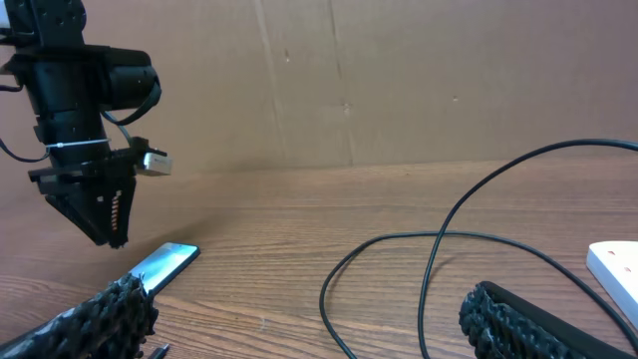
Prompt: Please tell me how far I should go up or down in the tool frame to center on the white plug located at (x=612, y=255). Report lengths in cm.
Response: 11.4 cm down

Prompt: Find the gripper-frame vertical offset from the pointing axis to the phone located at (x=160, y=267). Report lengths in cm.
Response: 22.1 cm down

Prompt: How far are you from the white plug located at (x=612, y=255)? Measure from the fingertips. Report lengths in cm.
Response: 33.4 cm

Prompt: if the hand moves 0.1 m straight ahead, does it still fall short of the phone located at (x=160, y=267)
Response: Yes

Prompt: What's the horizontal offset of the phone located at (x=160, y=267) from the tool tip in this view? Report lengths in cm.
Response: 21.3 cm left

